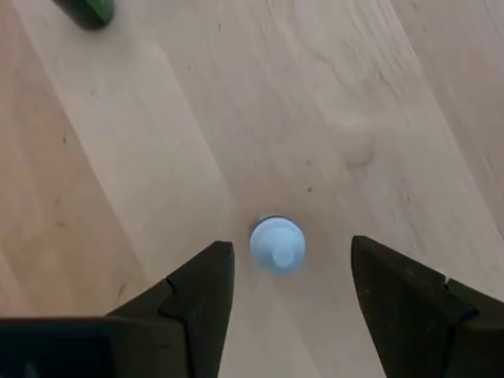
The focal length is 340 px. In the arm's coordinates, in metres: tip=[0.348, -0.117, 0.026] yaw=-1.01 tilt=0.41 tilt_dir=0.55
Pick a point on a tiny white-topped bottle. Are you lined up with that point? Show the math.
Tiny white-topped bottle: pixel (267, 247)
Spot straight below the gripper: (294, 248)
Offset right in the image ≈ -0.009 m
Offset up in the image ≈ 0.001 m
Image right, in the arm's axes = (cos(yaw), sin(yaw)) = (cos(-1.01), sin(-1.01)) = (0.532, -0.847)
Image up, in the arm's axes = (-sin(yaw), cos(yaw)) = (0.847, 0.532)
Move = offset right * image right + offset up * image up = -0.009 * (0.532, -0.847) + 0.001 * (0.847, 0.532) = (-0.004, 0.008) m
New position = tip + move = (0.348, -0.117) + (-0.004, 0.008) = (0.344, -0.109) m
Length of the move = sqrt((-0.004)^2 + 0.008^2) = 0.009 m
Lined up (within 0.02 m)? 0.009 < 0.02, so yes
